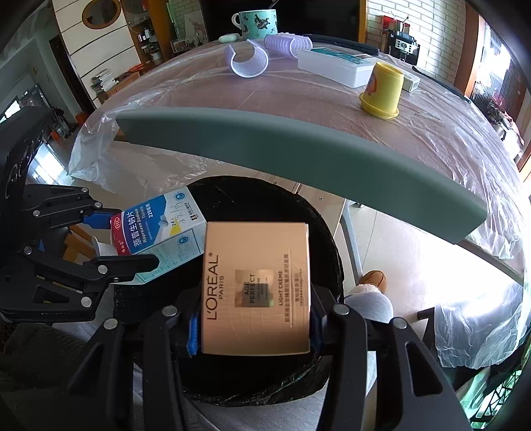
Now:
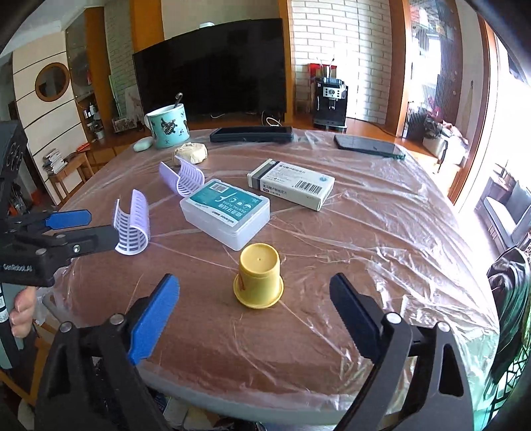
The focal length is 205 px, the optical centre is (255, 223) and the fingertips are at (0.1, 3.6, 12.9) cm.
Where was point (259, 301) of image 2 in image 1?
[383, 108]
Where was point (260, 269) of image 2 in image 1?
[391, 72]
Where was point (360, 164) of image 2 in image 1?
[436, 87]
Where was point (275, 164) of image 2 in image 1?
[371, 57]
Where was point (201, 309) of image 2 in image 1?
[330, 107]
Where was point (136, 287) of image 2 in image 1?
[252, 93]
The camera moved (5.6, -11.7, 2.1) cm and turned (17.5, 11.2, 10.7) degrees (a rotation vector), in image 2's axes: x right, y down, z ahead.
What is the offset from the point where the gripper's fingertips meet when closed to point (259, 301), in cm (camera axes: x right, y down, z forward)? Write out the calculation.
Match in image 1: (383, 108)
Lens distortion: too large to triangulate
Depth ≈ 13.3 cm
Right of the camera ≈ 0.2 cm
Down from the camera ≈ 5.4 cm
Offset = (right, down, depth) − fingertips = (0.2, 5.4, 13.3) − (0.1, 3.6, 12.9) = (0.1, 1.8, 0.4) cm
Would closing now pinch that exact spot? maybe
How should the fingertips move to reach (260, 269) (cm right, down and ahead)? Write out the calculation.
Match in image 1: (391, 72)
Lens distortion: too large to triangulate
Depth ≈ 11.8 cm
Right of the camera = (x − centre x) × depth / focal length = (260 − 255) × 11.8 / 205 = 0.3 cm
Down from the camera = (y − centre y) × depth / focal length = (269 − 223) × 11.8 / 205 = 2.6 cm
Offset = (right, down, depth) − fingertips = (0.3, 2.6, 11.8) − (0.1, 3.6, 12.9) = (0.2, -1.0, -1.1) cm
Would closing now pinch that exact spot? maybe
